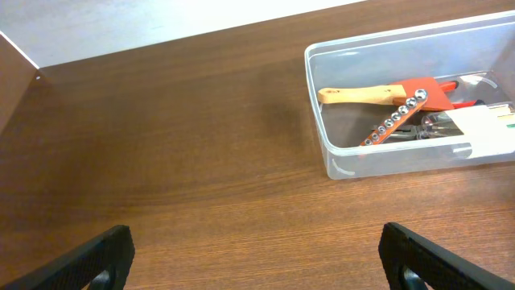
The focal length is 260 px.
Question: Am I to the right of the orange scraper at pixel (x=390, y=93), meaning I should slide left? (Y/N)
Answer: N.

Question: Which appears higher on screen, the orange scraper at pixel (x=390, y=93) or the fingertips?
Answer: The orange scraper at pixel (x=390, y=93).

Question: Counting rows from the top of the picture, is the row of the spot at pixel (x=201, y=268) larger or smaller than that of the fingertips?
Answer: Larger.

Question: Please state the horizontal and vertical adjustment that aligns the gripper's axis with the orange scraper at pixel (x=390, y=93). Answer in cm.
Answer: Right: 20.1cm, down: 3.1cm.

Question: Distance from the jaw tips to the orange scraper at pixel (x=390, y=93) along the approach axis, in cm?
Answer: Approx. 31.8cm.

